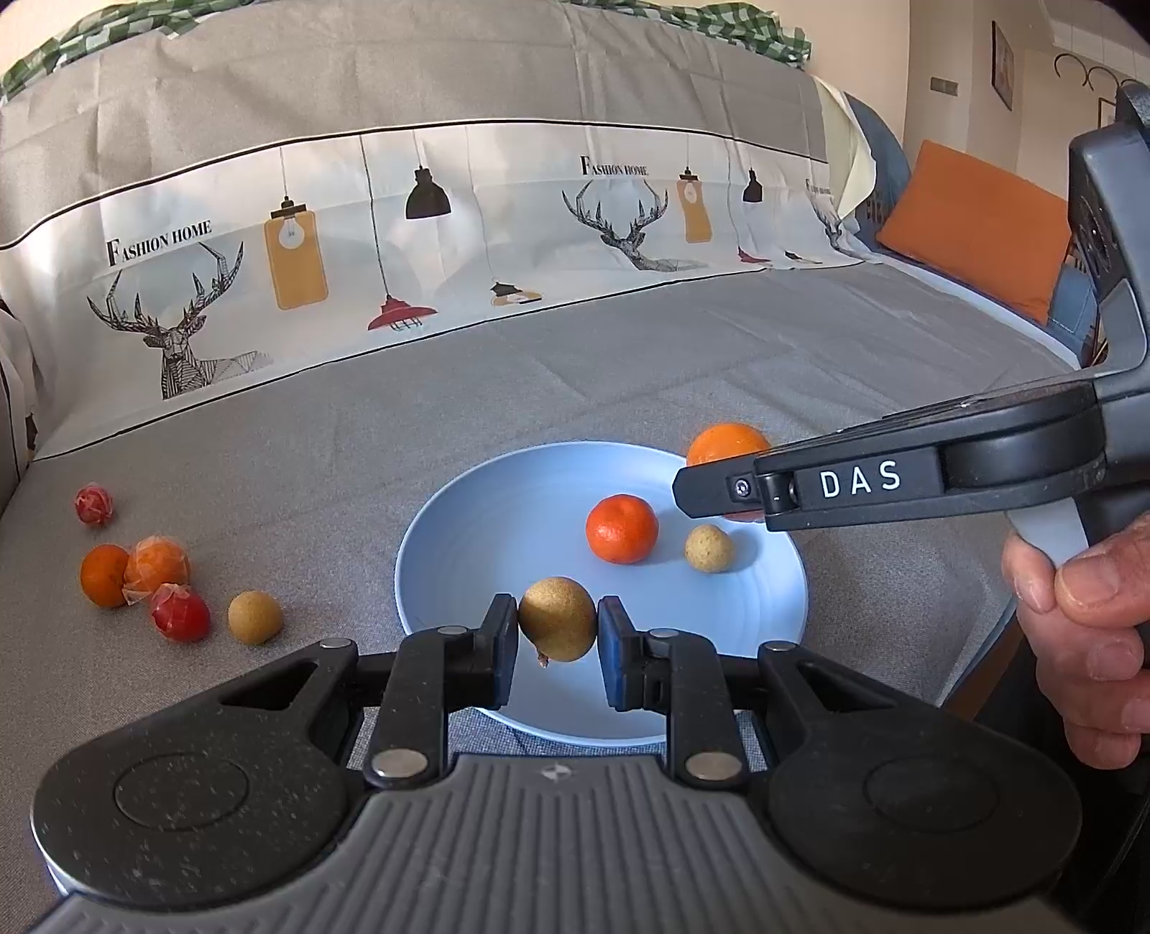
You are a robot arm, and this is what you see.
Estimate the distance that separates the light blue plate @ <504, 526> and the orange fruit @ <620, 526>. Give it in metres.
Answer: 0.07 m.
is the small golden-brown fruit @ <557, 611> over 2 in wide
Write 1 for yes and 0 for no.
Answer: 0
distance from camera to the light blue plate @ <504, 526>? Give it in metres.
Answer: 0.30 m.
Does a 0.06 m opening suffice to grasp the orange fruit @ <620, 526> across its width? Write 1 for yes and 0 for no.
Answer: 1
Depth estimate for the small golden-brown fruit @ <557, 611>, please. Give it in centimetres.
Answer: 14 cm.
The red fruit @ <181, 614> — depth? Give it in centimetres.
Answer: 21 cm.
